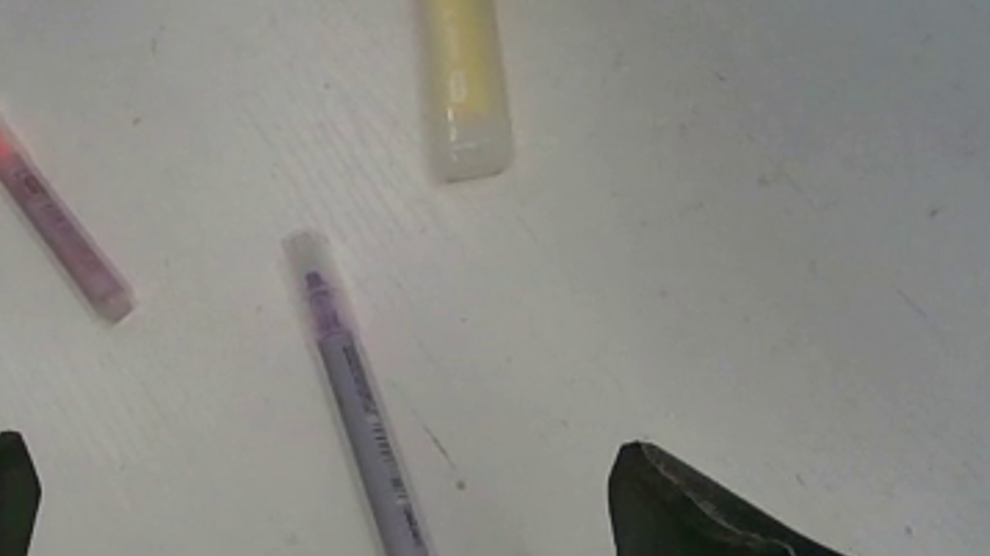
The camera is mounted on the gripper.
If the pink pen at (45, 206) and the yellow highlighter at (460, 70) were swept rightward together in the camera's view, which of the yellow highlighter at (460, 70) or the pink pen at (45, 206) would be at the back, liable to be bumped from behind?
the pink pen
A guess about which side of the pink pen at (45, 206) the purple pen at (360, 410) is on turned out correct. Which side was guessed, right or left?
right
